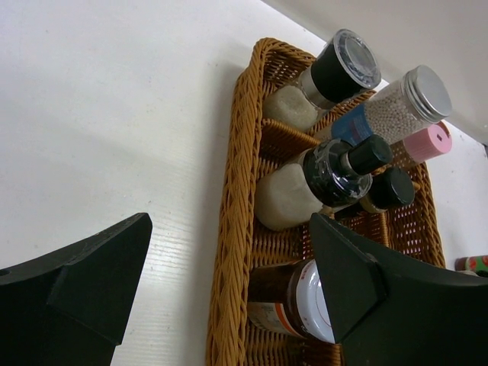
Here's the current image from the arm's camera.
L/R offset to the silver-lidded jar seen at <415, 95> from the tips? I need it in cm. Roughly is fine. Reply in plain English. Measured left/right from the fingertips, the silver-lidded jar seen at <415, 95> sits 17 cm right.
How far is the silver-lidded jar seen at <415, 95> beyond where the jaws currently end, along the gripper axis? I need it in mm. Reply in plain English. The forward offset of the silver-lidded jar seen at <415, 95> from the gripper's fingertips along the gripper's axis is 161 mm.
